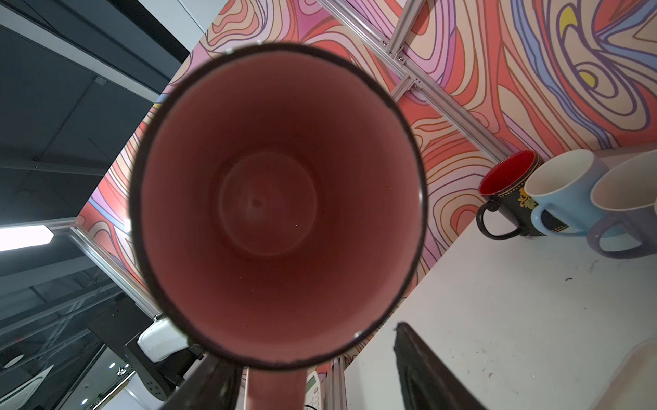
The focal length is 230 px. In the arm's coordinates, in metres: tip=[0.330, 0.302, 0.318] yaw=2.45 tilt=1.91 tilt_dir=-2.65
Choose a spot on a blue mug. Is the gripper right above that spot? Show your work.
Blue mug: at (562, 194)
Where the gripper would land: below the picture
Offset right in the picture ≈ 0.286 m
Offset up in the picture ≈ 0.211 m
Picture right, in the arm's axes = (cos(yaw), sin(yaw)) = (cos(2.45), sin(2.45)) = (-0.770, 0.638)
Picture up, in the arm's axes = (-sin(yaw), cos(yaw)) = (-0.638, -0.770)
Move = offset right · picture right + offset up · picture up = 0.286 · (-0.770, 0.638) + 0.211 · (-0.638, -0.770) = (-0.355, 0.020) m
Target = tip + move = (0.330, 0.302) + (-0.355, 0.020) = (-0.025, 0.322) m
Distance to move = √((-0.355)² + 0.020²) = 0.356 m
Lined up (within 0.02 m)? 0.356 ≥ 0.02, so no
